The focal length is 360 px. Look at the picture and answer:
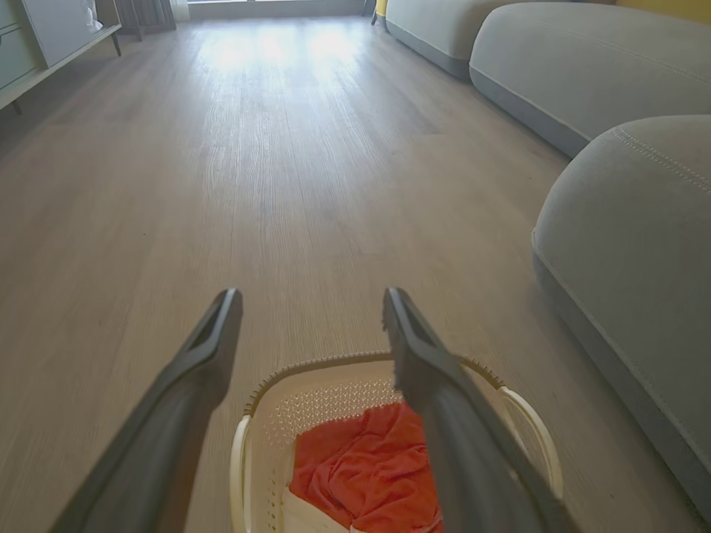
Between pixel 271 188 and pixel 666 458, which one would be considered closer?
pixel 666 458

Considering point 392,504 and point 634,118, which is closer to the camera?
point 392,504

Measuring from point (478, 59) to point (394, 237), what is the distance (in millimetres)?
1013

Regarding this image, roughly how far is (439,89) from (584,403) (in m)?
1.423

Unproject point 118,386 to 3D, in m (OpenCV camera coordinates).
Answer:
(-0.379, 0.193, 0.548)

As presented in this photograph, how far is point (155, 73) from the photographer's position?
1.697 metres

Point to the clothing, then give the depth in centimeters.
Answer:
(364,466), 44.9 centimeters

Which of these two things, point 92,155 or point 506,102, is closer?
point 92,155

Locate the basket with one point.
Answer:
(298, 371)

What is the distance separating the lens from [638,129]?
501mm

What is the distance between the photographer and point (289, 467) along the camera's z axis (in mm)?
462

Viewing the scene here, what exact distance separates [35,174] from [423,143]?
3.998 feet

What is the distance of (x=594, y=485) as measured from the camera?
49.6 centimetres

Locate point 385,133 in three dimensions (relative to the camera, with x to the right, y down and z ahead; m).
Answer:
(0.101, -0.460, 1.250)

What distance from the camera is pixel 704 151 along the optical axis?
0.437 m

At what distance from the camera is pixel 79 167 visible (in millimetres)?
1021

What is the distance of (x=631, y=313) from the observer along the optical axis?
1.592ft

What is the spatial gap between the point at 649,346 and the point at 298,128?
1.135 metres

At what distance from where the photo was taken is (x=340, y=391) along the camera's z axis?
18.24 inches
